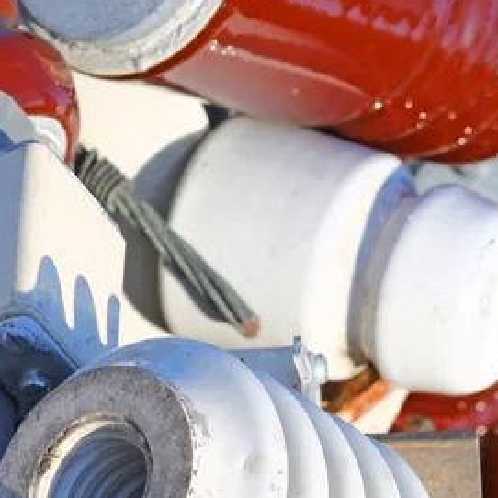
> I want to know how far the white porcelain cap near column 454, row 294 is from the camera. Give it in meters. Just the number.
0.814
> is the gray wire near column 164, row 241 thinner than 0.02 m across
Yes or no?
Yes
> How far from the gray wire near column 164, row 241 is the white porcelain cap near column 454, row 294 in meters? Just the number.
0.097
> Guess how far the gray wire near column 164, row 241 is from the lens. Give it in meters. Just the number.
0.820
